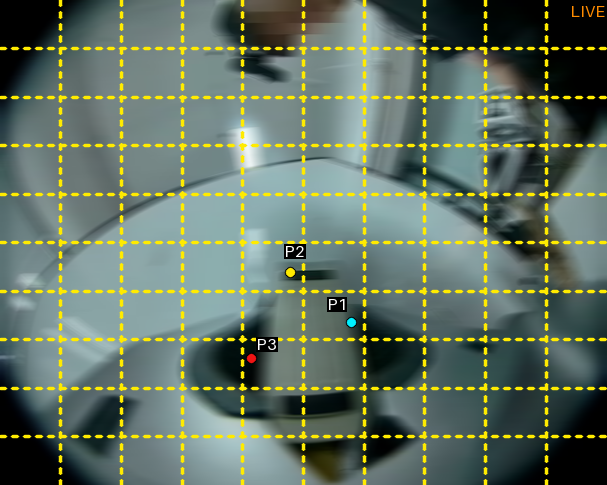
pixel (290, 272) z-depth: 11.4 cm
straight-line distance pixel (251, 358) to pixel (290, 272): 6.9 cm
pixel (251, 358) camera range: 7.6 cm
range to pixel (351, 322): 8.8 cm
